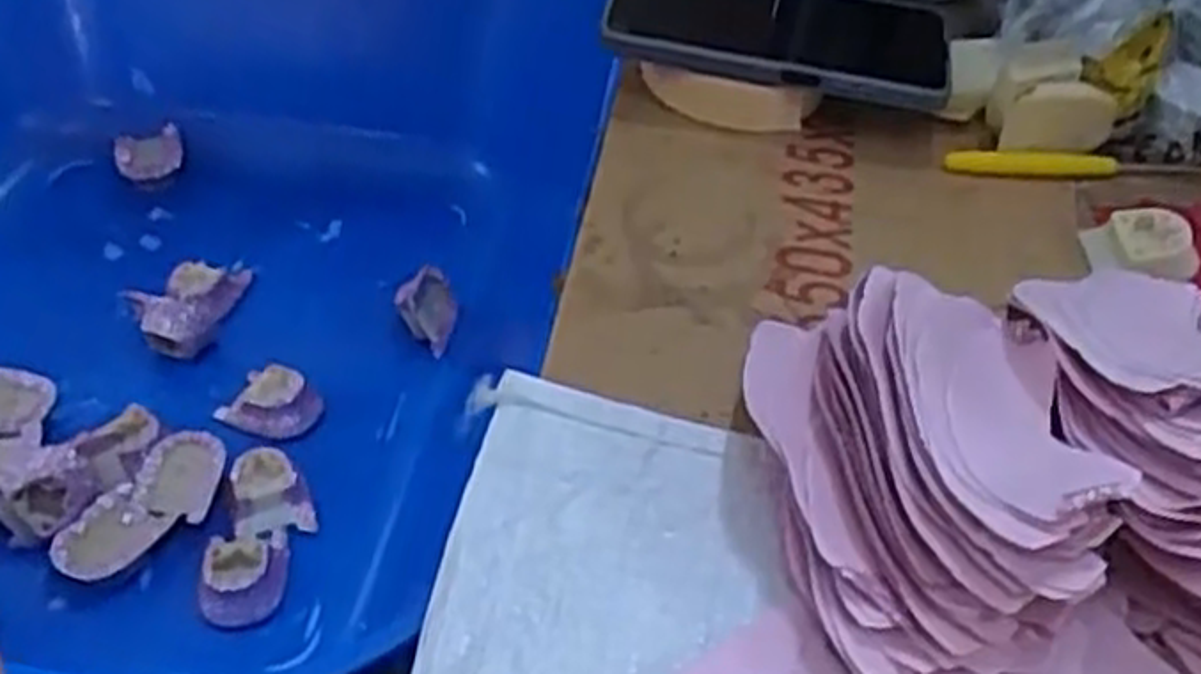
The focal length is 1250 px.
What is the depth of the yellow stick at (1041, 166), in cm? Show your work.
Endpoints: (942, 161), (1120, 167)
Actual span ~ 8.3 cm
Apparent span = sqrt((1120 - 942)**2 + (167 - 161)**2) = 178 px
Depth = focal length * actual span / apparent span = 1250 * 8.3 / 178 = 58.3 cm
